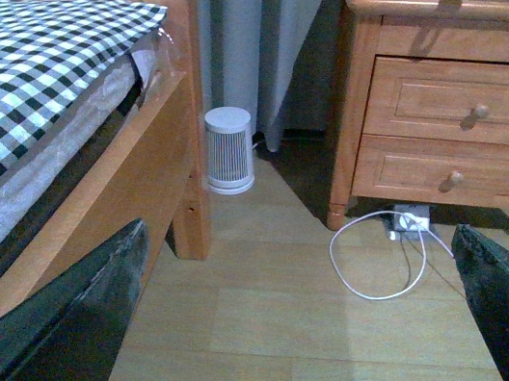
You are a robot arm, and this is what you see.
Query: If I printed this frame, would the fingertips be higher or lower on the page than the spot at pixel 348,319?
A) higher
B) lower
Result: A
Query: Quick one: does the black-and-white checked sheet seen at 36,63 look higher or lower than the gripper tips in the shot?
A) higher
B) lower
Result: A
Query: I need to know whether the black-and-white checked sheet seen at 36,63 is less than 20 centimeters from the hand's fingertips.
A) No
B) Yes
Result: A
